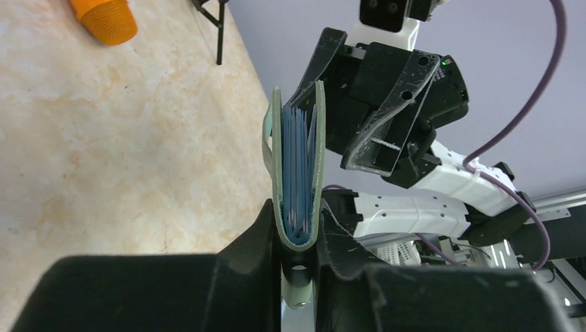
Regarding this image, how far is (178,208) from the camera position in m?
0.348

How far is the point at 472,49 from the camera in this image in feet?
2.110

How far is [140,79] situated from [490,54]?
2.244 ft

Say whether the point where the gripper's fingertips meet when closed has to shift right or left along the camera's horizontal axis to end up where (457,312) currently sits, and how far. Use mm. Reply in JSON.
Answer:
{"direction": "right", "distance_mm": 16}

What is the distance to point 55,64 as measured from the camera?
0.854ft

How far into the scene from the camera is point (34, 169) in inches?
8.74

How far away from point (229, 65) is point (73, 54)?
33.0 centimetres

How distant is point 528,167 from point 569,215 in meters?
0.175

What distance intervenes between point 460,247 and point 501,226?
0.438 ft

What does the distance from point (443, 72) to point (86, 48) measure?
1.180ft

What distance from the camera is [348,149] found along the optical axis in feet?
0.632

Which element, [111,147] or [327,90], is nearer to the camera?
[327,90]

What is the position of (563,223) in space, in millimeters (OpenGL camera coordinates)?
(680, -145, -755)

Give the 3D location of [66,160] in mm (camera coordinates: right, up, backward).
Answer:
(-192, 5, -245)

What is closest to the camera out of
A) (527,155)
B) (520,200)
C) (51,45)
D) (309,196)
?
(309,196)

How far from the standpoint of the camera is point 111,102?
304 mm

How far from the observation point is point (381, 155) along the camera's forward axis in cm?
24.4

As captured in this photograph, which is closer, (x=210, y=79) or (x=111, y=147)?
(x=111, y=147)

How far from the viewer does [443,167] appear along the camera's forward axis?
39.4 cm

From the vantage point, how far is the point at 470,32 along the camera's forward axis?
63.0cm

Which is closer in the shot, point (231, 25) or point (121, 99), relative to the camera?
point (121, 99)

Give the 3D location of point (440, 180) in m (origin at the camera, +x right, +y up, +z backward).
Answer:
(0.197, -0.020, -0.410)

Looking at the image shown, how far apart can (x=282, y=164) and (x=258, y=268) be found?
48 millimetres

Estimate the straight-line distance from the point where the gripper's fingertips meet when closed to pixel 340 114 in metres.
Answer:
0.133

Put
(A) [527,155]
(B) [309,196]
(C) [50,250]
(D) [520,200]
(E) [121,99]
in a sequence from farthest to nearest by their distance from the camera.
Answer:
(A) [527,155], (D) [520,200], (E) [121,99], (C) [50,250], (B) [309,196]

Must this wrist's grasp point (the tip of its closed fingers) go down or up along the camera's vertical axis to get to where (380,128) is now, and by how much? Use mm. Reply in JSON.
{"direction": "up", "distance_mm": 48}

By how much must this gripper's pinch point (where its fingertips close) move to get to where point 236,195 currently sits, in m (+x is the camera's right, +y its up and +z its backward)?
(-0.097, -0.027, -0.322)
